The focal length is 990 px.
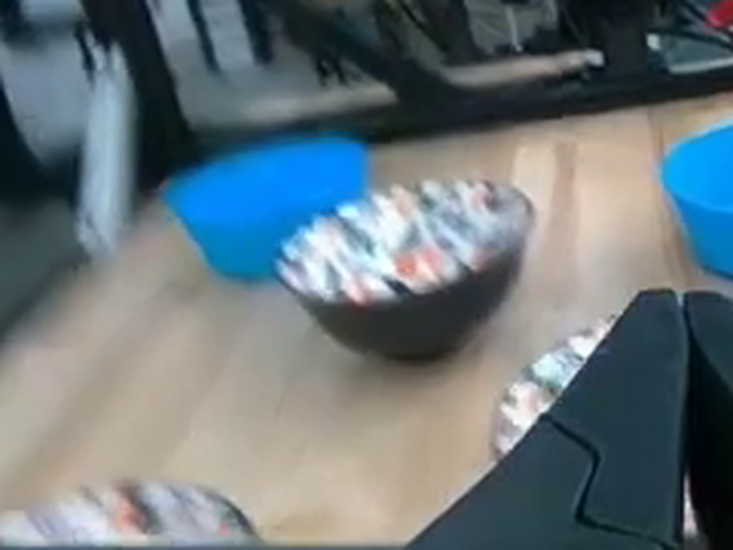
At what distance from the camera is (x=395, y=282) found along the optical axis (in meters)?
0.52

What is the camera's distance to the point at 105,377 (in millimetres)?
550

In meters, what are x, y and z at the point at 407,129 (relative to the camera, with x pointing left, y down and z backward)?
(-0.033, -0.111, -0.767)

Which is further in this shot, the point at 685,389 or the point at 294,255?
the point at 294,255

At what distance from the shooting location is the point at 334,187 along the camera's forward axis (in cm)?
61.4

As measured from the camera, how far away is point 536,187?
624 millimetres

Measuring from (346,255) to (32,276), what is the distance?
282mm

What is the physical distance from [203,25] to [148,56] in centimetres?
4.6

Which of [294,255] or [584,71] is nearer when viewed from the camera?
[294,255]

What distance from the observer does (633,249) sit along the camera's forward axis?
1.699 ft

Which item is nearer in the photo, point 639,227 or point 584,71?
point 639,227

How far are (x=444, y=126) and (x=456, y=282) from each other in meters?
0.36

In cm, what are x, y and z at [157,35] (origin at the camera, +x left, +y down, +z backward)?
(15.1, -18.1, -78.5)

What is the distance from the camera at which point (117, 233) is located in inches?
29.25

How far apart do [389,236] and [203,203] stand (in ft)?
0.49

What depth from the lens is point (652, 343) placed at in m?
0.09

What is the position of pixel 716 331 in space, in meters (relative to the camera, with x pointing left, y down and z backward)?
(-0.032, 0.006, -0.089)

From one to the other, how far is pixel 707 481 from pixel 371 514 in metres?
0.31

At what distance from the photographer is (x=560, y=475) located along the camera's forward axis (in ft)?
0.22

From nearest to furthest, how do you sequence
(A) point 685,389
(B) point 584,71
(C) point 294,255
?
(A) point 685,389, (C) point 294,255, (B) point 584,71

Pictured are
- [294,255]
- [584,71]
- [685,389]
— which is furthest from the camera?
[584,71]

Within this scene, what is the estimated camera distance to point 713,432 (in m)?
0.09

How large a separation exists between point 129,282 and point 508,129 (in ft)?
0.91
